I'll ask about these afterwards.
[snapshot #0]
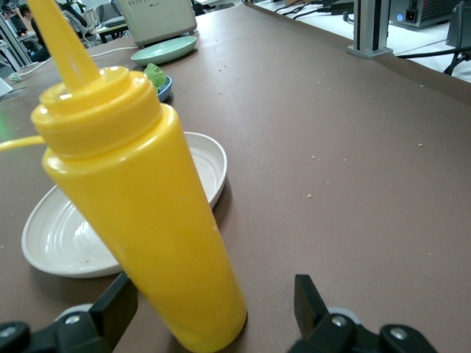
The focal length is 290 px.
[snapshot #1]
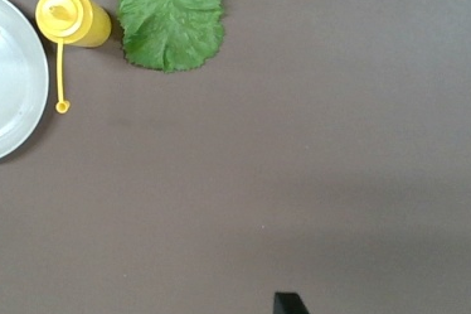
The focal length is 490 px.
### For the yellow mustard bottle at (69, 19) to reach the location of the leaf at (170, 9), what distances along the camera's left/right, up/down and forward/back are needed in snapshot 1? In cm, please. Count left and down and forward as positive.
[-8.2, -4.0, 13.5]

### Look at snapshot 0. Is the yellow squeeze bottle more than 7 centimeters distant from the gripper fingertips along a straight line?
yep

